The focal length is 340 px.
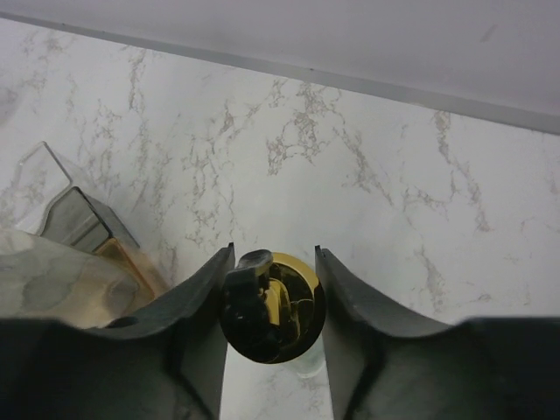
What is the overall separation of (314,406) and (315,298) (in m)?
0.27

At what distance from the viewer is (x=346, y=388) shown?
8.0 cm

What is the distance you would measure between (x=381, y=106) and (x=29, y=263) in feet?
1.26

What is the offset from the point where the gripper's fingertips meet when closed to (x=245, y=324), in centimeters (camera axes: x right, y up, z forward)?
(-0.8, -1.2, -4.9)

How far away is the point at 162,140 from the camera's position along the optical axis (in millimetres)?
448

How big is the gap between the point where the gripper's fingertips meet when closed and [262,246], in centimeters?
23.7

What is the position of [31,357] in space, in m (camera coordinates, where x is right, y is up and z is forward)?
(-0.023, -0.014, 0.032)

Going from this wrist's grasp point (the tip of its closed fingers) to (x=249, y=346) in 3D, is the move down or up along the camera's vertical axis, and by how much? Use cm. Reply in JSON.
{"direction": "down", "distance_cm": 2.0}

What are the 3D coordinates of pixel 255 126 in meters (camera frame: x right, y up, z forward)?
(-0.029, 0.107, 0.434)

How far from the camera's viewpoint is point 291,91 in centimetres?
44.2

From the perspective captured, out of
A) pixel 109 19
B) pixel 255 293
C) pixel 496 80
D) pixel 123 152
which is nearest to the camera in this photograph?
pixel 255 293

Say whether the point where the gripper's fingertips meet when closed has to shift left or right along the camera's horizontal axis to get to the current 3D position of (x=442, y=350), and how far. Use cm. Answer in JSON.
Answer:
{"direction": "right", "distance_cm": 2.2}

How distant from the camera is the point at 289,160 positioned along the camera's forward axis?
413mm

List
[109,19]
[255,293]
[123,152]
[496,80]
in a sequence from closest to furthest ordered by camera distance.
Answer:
[255,293] → [496,80] → [123,152] → [109,19]

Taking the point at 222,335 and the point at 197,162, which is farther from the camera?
the point at 197,162

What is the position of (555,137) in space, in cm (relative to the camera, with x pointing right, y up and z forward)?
(30.7, 8.1, 37.5)

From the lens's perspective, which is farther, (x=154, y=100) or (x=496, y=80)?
(x=154, y=100)

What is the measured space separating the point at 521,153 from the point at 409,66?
6.21 inches

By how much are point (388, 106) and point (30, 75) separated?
533 mm

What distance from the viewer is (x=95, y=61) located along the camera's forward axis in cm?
51.0

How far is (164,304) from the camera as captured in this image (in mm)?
86

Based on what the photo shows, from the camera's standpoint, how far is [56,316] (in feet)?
0.77

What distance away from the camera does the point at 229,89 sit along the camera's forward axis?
18.02 inches

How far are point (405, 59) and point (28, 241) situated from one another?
40.4cm

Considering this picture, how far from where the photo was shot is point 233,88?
45.7cm

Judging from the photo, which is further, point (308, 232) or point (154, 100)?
point (154, 100)

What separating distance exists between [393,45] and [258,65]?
17.9 cm
